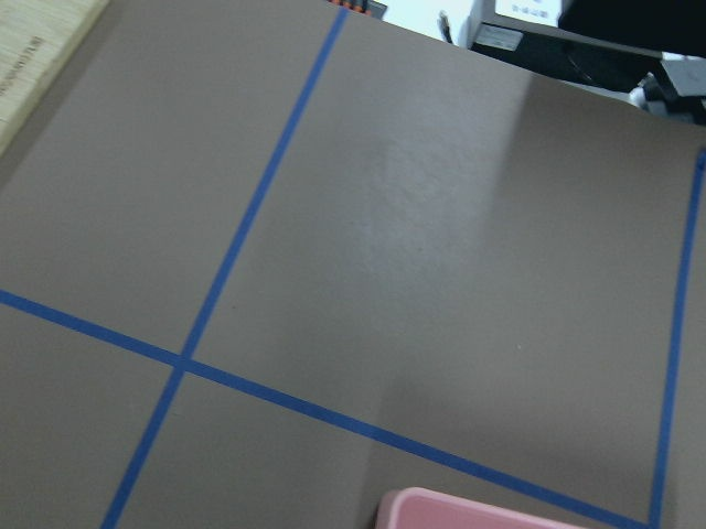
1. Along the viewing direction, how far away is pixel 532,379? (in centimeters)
44 centimeters or so.
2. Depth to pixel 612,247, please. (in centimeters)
49 centimeters.
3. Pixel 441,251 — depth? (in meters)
I'd say 0.47 meters.
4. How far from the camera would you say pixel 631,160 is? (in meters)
0.52 meters, roughly.
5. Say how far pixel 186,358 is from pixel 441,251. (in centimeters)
Roughly 24 centimeters.
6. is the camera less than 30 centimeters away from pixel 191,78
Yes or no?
No
